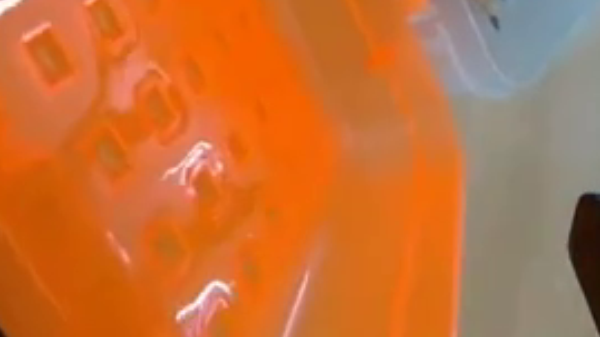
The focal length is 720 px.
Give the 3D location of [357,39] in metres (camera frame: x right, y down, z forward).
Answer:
(0.014, -0.033, 0.181)

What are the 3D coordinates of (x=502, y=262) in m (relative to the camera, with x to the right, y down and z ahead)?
(0.067, 0.030, 0.250)

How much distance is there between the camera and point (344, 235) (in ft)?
0.58

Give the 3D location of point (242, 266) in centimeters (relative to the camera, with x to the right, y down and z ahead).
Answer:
(-1.2, 2.0, 15.4)

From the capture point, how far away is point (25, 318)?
0.251 ft

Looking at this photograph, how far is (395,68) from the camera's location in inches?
7.19

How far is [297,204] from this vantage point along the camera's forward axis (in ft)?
0.57

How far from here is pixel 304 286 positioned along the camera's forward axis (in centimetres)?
16.7

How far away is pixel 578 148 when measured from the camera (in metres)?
0.29

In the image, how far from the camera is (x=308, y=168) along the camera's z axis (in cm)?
17.9

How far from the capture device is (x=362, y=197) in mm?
187

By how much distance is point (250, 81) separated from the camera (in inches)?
6.56

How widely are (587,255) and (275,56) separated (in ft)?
0.30
